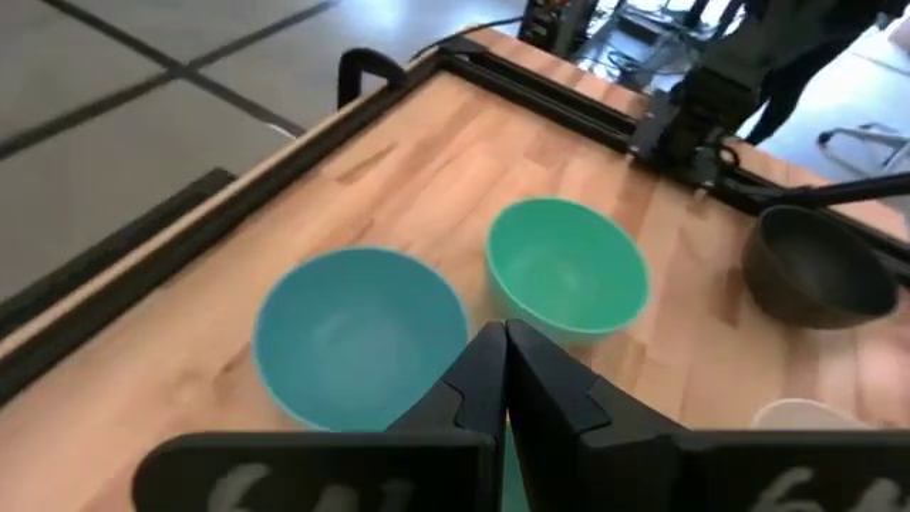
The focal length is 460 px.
Operator: Please tell me the depth of the blue bowl at (360, 334) as seen from the camera. Use centimeters.
Robot: Roughly 38.5cm.
Operator: How far left or right should I steer the arm to line up with the blue bowl at (360, 334)? Use centimeters.
Robot: Left by 9.4cm.
